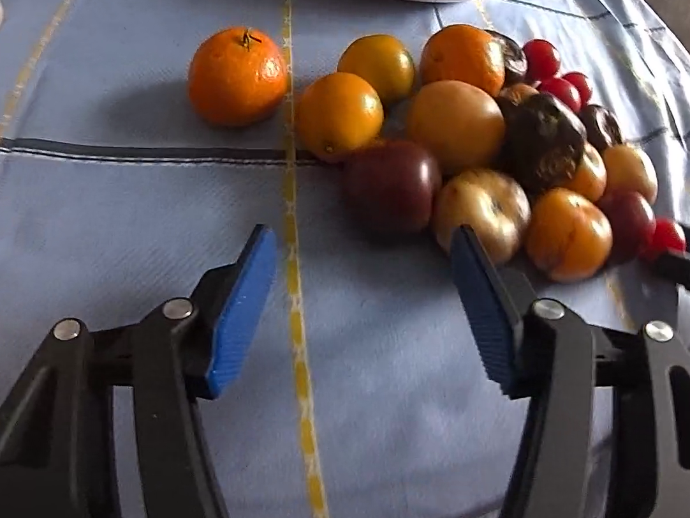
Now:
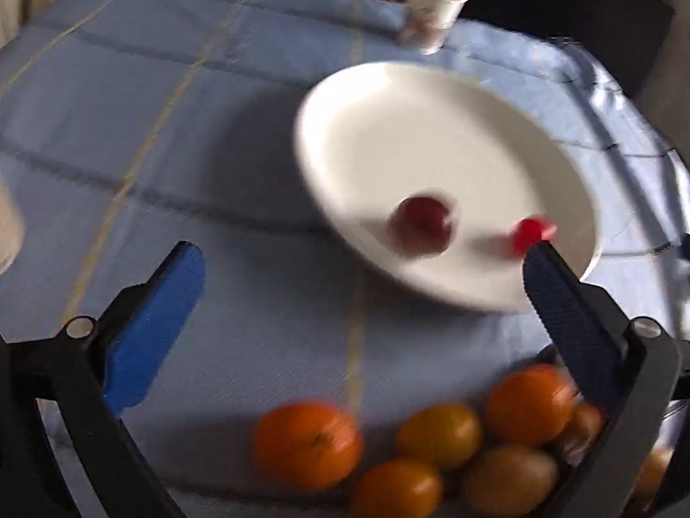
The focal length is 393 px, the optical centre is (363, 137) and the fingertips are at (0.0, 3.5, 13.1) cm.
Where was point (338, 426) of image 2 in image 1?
[269, 37]
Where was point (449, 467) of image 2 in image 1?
[389, 98]
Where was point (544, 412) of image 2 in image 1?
[478, 66]
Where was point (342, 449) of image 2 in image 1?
[273, 53]
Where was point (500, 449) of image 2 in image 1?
[438, 83]
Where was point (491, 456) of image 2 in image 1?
[430, 88]
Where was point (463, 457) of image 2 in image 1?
[401, 91]
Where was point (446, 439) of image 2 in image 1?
[380, 61]
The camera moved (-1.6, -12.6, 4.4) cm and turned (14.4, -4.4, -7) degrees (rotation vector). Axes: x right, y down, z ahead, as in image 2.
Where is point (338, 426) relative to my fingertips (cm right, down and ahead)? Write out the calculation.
In image 1: (269, 37)
Lens distortion: too large to triangulate
Depth ≈ 13.2 cm
Right of the camera ≈ -1.0 cm
Down from the camera ≈ 12.1 cm
Offset = (right, down, depth) - fingertips = (-1.0, 12.1, 13.2) - (0.0, 3.5, 13.1) = (-1.0, 8.6, 0.1) cm
If I closed now, would that point be between the fingertips? no
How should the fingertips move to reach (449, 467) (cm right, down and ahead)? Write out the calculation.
In image 1: (389, 98)
Lens distortion: too large to triangulate
Depth ≈ 13.1 cm
Right of the camera ≈ 4.0 cm
Down from the camera ≈ 15.3 cm
Offset = (right, down, depth) - fingertips = (4.0, 15.3, 13.1) - (0.0, 3.5, 13.1) = (4.0, 11.8, 0.0) cm
If I closed now, would that point be between the fingertips? no
